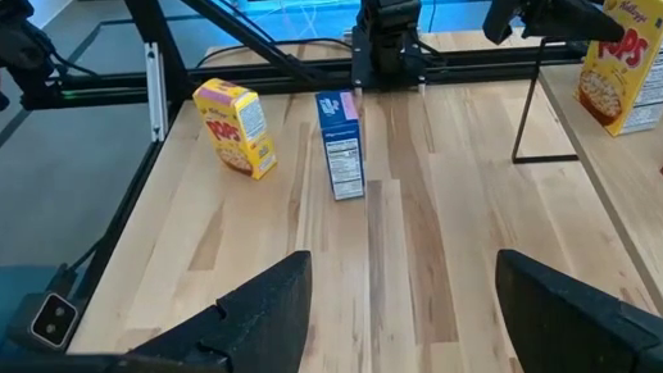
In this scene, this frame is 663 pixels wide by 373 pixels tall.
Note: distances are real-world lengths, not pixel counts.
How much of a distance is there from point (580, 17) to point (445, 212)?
260 millimetres

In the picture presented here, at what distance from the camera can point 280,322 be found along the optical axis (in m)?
0.080

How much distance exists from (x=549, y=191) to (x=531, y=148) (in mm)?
84

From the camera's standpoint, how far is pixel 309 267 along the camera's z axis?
0.345ft

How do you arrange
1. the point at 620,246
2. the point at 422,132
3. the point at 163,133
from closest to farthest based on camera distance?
the point at 620,246 < the point at 422,132 < the point at 163,133

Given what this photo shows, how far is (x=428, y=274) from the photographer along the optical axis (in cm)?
45.7

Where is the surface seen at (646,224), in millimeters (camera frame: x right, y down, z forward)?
(241, 29, 295)

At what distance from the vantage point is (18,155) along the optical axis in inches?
83.56

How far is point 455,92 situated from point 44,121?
93.12 inches

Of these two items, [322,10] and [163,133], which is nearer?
[163,133]

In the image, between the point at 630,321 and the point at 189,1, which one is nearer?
the point at 630,321

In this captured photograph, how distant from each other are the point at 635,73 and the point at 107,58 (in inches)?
118.24

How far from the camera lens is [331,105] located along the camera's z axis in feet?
1.602

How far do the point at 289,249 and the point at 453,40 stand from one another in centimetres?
53.9

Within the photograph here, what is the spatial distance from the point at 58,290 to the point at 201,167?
239 millimetres

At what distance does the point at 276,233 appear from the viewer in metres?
0.524

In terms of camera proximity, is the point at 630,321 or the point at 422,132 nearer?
the point at 630,321

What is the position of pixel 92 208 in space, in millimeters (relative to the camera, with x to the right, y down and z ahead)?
(-981, 91, 1805)

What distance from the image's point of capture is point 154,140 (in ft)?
2.251

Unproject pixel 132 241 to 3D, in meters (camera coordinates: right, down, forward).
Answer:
(-0.248, 0.070, 0.544)

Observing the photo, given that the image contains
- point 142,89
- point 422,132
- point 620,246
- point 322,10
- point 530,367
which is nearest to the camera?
point 530,367

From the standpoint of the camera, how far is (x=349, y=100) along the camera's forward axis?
1.610 ft

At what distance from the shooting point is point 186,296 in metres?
0.478
